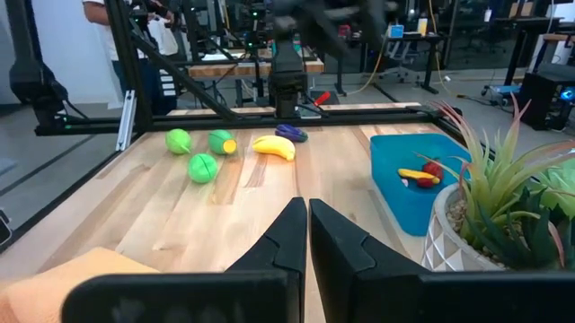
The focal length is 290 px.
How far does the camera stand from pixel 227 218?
41.2 cm

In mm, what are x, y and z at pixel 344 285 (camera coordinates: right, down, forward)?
(13, 29, 66)

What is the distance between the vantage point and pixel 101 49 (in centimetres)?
337.3

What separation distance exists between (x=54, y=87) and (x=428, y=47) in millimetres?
4558

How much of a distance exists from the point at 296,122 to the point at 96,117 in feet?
1.78

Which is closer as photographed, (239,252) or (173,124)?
(239,252)

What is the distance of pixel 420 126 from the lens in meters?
0.73

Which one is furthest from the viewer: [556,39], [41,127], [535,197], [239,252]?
[556,39]

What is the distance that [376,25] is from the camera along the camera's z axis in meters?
0.38

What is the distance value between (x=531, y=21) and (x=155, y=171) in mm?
4445

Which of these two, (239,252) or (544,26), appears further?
(544,26)

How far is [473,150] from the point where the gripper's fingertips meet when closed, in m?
0.14

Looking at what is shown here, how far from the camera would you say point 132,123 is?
696 millimetres

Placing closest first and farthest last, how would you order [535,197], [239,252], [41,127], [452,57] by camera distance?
[535,197]
[239,252]
[41,127]
[452,57]

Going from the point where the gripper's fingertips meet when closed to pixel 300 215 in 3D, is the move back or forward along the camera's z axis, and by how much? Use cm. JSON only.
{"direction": "back", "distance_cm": 2.1}

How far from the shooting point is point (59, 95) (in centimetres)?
72.2

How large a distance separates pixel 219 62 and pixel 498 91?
3.31 m

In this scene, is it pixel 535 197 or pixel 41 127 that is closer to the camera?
pixel 535 197

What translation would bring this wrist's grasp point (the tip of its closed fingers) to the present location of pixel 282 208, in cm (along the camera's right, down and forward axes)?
(-1.5, 5.3, 32.2)

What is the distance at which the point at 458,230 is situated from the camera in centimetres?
20.5

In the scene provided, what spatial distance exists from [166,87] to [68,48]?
8.107 ft

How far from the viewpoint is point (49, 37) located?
10.799 feet

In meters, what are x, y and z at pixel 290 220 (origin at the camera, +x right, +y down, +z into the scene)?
(0.001, 0.017, 0.085)

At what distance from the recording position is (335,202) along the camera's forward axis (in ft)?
1.45

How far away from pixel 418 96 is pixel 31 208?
389.8 centimetres

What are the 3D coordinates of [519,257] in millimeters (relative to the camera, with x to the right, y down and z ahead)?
(133, 56, 165)

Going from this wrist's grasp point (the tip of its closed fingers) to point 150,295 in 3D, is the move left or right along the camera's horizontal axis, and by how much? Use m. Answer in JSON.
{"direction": "left", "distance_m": 0.027}
